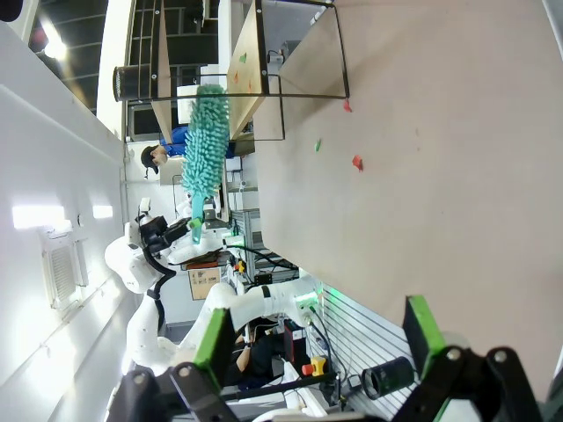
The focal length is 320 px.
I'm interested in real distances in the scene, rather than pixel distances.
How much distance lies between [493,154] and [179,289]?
529.2 centimetres

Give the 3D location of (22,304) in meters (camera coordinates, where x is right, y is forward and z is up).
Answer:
(-2.090, 1.981, -0.691)

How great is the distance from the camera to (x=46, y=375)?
2.06m

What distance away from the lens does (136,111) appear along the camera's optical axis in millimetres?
4892

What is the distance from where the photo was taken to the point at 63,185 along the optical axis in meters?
3.01

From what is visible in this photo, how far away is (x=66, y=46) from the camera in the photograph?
12.717 feet

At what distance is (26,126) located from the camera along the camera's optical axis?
2163mm

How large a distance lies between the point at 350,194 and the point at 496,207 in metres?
0.34

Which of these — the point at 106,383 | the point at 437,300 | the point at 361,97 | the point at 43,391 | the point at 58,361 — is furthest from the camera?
the point at 106,383

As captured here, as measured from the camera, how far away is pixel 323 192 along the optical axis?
73.4 centimetres

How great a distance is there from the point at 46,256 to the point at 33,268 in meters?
0.26

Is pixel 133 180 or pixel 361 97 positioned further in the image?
pixel 133 180

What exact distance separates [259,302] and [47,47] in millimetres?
5116

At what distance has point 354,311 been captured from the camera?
2.503 ft

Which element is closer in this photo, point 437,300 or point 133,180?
point 437,300

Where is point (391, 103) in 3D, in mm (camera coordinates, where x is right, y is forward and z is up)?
(167, 424, 170)

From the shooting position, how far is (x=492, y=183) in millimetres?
269

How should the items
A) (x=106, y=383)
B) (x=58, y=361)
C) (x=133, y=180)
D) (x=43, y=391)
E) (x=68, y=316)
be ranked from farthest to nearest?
(x=133, y=180) → (x=106, y=383) → (x=68, y=316) → (x=58, y=361) → (x=43, y=391)

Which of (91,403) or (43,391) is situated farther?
(91,403)

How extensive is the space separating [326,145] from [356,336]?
0.47 metres

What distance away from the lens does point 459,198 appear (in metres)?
0.32

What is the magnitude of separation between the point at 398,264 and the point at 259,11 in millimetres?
462

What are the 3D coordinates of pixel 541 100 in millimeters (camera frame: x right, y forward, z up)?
(228, 192, 103)
